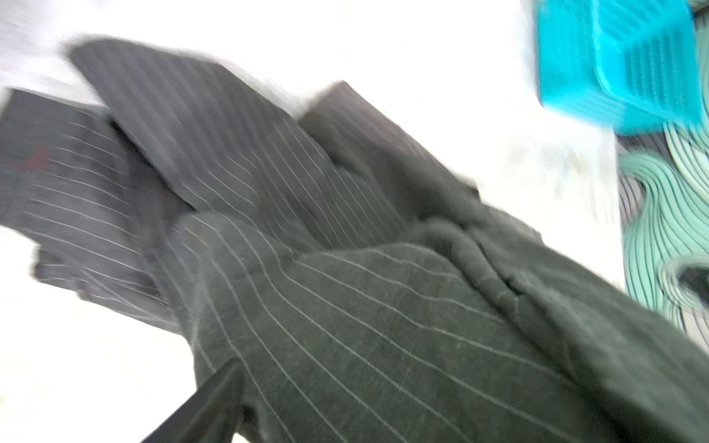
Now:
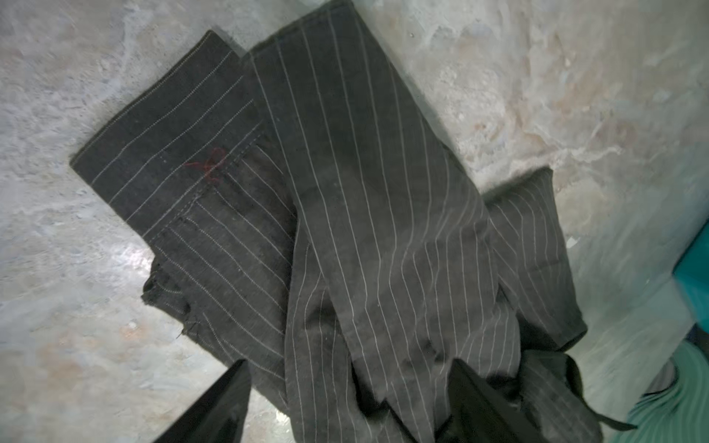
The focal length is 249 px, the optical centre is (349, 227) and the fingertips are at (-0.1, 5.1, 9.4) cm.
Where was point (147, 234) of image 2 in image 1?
[10, 224]
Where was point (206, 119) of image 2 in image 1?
[28, 137]
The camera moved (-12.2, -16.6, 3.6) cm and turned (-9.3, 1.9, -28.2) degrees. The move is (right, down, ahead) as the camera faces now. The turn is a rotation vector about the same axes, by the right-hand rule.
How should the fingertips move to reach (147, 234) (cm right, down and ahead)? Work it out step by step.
Match in image 1: (10, 224)
Lens distortion: small
With the camera's turn undone = (10, 224) rotated by (9.3, -1.9, 28.2) degrees = (17, 0)
Parallax in y = 0 - 234 = -234 px
Pixels from centre = 0 - 227 = -227 px
Depth = (focal length × move down - pixels from centre × move ahead) / parallax = (249 × (-16.6) - (-227) × 3.6) / (-234) = (-4133.4 - (-817.2)) / (-234) = -3316.2 / (-234) = 14.2 cm
Right of the camera = (x - centre x) × depth / focal length = (147 - 349) × 14.2 / 249 = -11.5 cm
Down from the camera = (y - centre y) × depth / focal length = (234 - 227) × 14.2 / 249 = 0.4 cm
Offset = (right, down, depth) - fingertips = (-11.5, 0.4, 14.2) - (-0.1, 5.1, 9.4) = (-11.4, -4.7, 4.8) cm
Would the fingertips close on that exact spot? no
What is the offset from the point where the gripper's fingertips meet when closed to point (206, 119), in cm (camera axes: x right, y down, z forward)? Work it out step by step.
Match in image 1: (28, 137)
Lens distortion: small
With the camera's turn undone = (28, 137) rotated by (9.3, -1.9, 28.2) degrees = (66, -92)
Parallax in y = -92 - 119 = -211 px
Pixels from centre = -92 - 227 = -319 px
Depth = (focal length × move down - pixels from centre × move ahead) / parallax = (249 × (-16.6) - (-319) × 3.6) / (-211) = (-4133.4 - (-1148.4)) / (-211) = -2985 / (-211) = 14.1 cm
Right of the camera ≈ -8.1 cm
Down from the camera ≈ -5.8 cm
Offset = (right, down, depth) - fingertips = (-8.1, -5.8, 14.1) - (-0.1, 5.1, 9.4) = (-8.0, -10.9, 4.7) cm
Would the fingertips close on that exact spot? no
